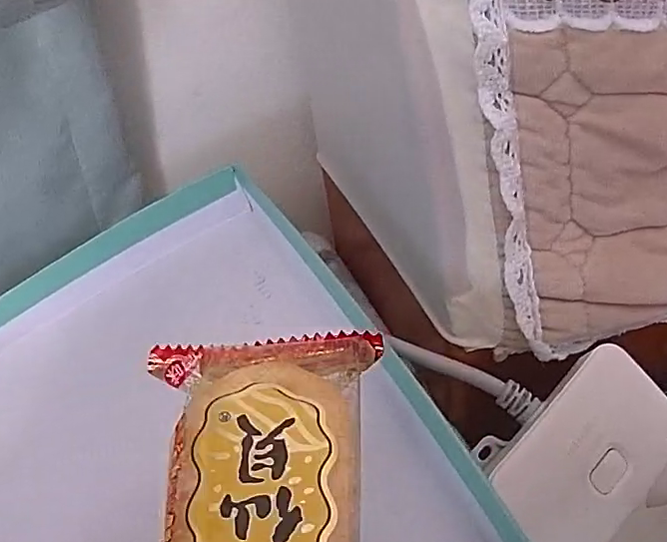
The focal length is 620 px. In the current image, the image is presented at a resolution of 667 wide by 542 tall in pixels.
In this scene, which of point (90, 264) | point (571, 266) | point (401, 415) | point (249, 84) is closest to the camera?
point (401, 415)

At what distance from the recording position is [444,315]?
24.6 centimetres

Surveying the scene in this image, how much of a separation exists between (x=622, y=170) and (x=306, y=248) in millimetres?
136

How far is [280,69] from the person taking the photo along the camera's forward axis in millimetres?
380

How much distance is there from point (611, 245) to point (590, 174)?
3.3cm

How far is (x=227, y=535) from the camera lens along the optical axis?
0.104 metres

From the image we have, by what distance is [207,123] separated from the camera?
1.264 feet

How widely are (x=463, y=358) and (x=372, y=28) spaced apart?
138mm

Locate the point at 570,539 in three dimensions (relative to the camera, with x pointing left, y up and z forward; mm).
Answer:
(-92, -95, 202)

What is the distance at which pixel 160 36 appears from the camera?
350mm

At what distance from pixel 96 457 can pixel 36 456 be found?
0.037 m

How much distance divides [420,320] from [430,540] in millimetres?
113

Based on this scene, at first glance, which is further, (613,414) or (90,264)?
(90,264)

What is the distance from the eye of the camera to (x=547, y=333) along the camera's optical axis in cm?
24.0

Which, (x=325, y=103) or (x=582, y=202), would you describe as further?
(x=325, y=103)

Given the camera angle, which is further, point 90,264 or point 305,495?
point 90,264

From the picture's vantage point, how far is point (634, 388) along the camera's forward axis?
22.9 cm

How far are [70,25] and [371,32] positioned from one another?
17.2 centimetres

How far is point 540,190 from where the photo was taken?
22.2 centimetres

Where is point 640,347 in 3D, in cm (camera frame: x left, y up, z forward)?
(-15.0, -3.0, 27.1)

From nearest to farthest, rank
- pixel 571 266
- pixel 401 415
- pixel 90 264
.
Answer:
pixel 401 415
pixel 571 266
pixel 90 264

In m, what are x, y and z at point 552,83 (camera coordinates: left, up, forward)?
(-0.079, 0.070, 0.205)

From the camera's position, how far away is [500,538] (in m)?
0.161
